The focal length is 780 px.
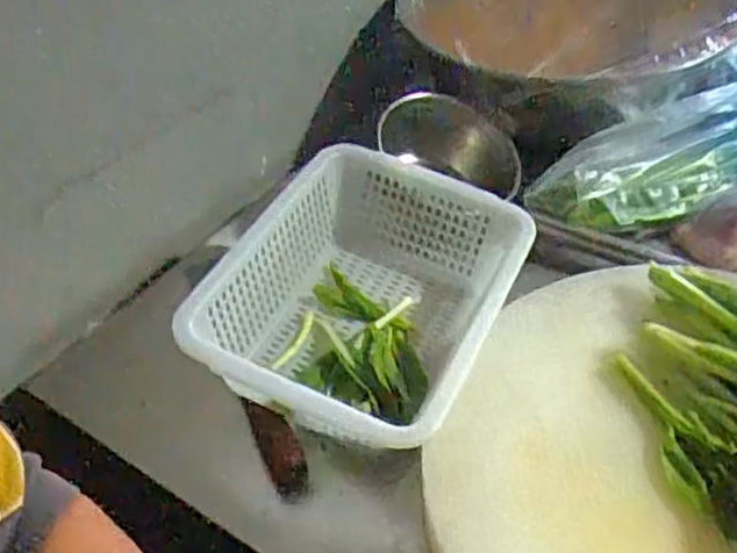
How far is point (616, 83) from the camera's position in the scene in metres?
0.854

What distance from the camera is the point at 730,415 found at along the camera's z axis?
0.576 metres

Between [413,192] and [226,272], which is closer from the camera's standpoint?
[226,272]

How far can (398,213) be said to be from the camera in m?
0.782

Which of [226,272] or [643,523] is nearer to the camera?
[643,523]

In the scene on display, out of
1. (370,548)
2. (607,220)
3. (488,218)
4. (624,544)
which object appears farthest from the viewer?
(607,220)

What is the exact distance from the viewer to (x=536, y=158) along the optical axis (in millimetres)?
942

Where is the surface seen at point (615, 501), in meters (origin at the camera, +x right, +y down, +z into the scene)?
(0.180, 0.164, 0.559)

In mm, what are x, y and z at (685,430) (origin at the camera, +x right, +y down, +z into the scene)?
(239, 116, 582)

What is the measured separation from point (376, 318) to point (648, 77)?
411mm

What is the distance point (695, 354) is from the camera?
2.010 feet

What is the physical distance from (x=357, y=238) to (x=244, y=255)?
0.540ft

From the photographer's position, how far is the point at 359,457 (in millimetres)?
660

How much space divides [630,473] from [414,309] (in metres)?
0.271

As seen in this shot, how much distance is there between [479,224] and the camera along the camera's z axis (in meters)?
0.752

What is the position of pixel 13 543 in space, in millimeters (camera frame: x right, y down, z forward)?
(-134, 100, 290)

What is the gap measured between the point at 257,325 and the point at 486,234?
0.237m

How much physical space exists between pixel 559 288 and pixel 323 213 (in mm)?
241

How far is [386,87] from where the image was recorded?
3.505 ft

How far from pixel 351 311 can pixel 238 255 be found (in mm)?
138

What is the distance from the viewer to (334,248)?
2.635ft

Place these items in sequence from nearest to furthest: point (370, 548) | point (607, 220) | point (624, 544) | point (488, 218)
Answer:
point (624, 544) < point (370, 548) < point (488, 218) < point (607, 220)
